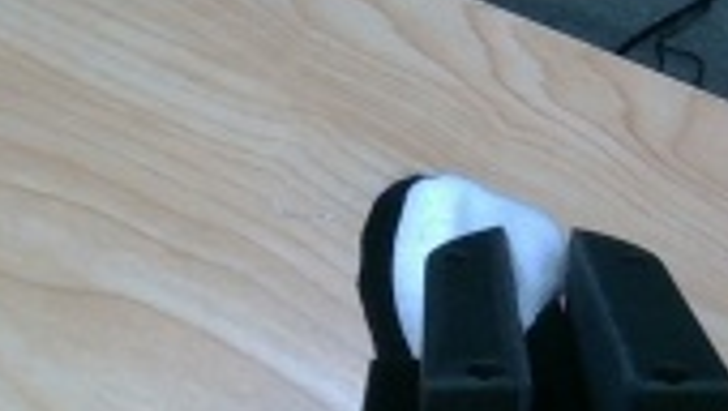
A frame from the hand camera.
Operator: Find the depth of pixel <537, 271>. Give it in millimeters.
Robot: Roughly 111 mm.
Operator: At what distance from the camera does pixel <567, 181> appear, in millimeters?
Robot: Its depth is about 209 mm.
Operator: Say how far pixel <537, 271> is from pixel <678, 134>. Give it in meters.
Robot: Somewhere around 0.12 m.
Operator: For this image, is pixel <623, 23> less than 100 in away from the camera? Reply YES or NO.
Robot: YES
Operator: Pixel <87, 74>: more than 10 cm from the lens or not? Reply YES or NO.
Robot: YES
